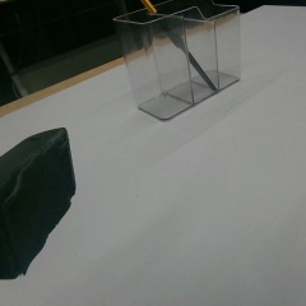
Q: What distance is there between the pencil near <184, 51> and the point at <43, 63>?
A: 63 inches
Q: What distance is there between the point at <237, 189> and the point at <126, 136>?
A: 5 inches
Q: What distance is there between the point at <6, 67> and the point at <8, 34>?
A: 7 inches
Q: What distance is there between the point at <302, 19> and the point at <232, 63>?
A: 12 inches
Q: Camera-to-pencil near <184, 51> range?
A: 11 inches
